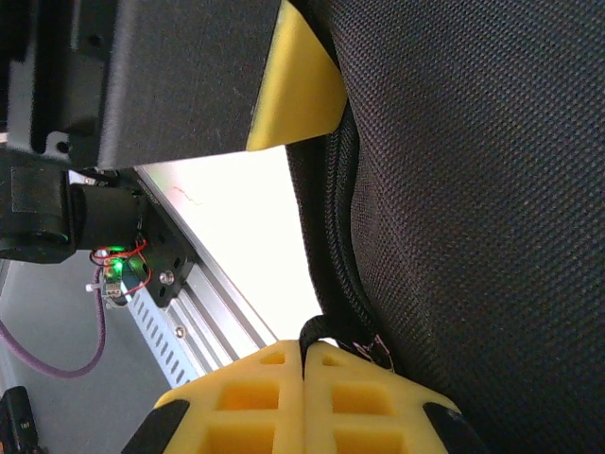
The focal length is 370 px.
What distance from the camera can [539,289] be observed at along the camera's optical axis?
0.199ft

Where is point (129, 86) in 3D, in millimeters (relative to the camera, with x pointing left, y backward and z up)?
(37, -80, 30)

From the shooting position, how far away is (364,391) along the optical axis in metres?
0.07

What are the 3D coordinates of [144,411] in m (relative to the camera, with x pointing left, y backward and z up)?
(0.155, -0.368, -0.187)

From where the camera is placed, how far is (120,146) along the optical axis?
8.5 centimetres

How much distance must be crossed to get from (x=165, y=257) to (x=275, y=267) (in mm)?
132

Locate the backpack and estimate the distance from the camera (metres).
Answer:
(473, 189), 0.065 metres

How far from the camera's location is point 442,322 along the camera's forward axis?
0.07 meters

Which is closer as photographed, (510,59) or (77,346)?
(510,59)

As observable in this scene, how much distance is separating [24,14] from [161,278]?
11.40 inches

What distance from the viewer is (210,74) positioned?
0.275 feet

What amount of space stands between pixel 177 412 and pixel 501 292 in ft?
0.19

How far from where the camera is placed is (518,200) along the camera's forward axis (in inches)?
2.44

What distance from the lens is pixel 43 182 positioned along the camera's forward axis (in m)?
0.29

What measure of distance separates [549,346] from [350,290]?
4.7 centimetres

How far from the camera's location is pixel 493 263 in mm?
63

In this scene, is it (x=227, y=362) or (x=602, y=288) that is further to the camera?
(x=227, y=362)
